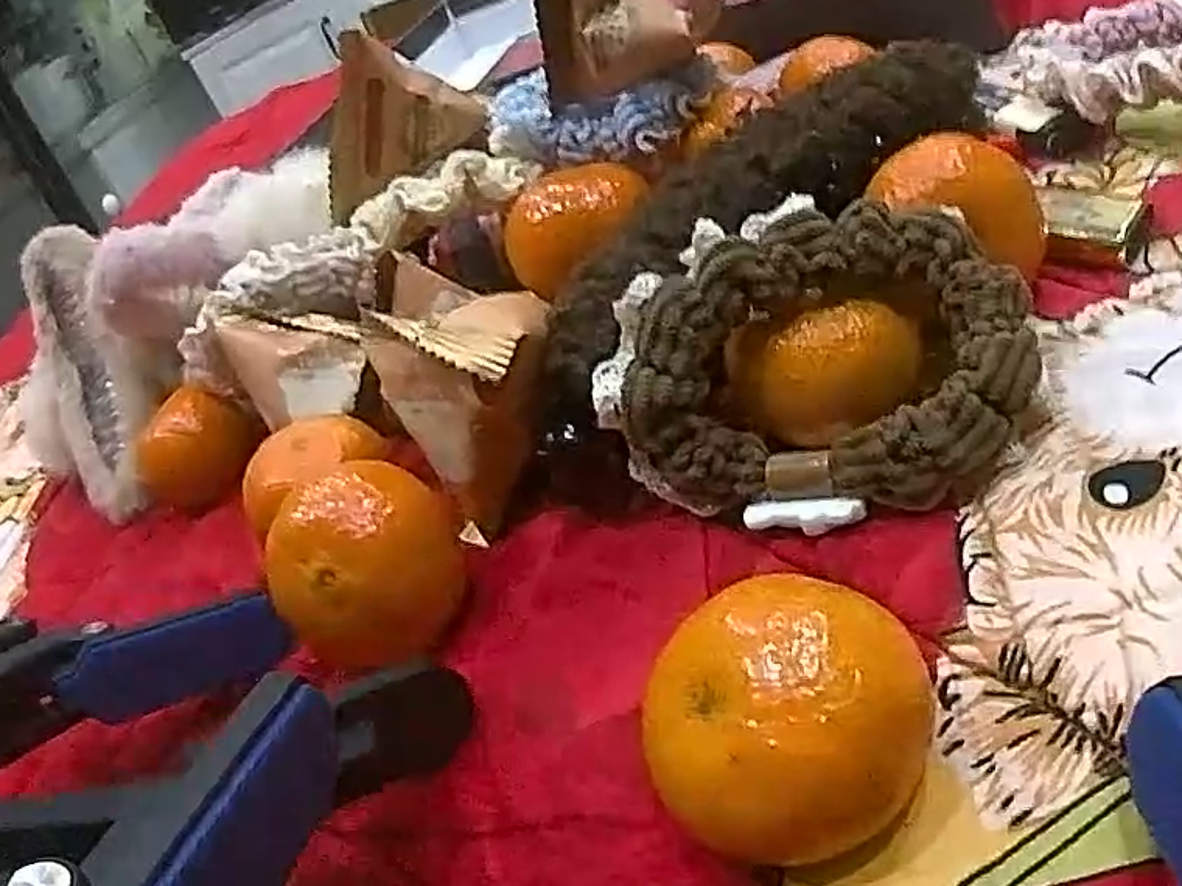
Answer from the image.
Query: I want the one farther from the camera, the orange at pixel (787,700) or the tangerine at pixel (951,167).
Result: The tangerine
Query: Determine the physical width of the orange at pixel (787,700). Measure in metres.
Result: 0.038 metres
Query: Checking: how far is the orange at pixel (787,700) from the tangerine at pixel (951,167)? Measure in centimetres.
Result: 11.7 centimetres
